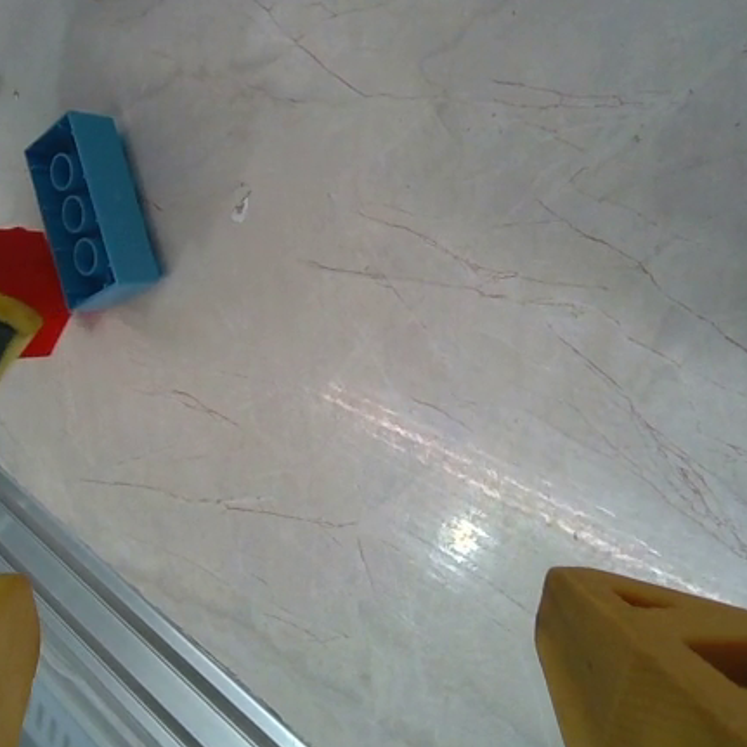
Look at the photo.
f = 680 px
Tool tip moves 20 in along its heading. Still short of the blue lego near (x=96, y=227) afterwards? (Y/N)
N
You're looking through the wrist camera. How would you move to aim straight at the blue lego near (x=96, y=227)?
Correction is 2.6 in to the left and 0.2 in up.
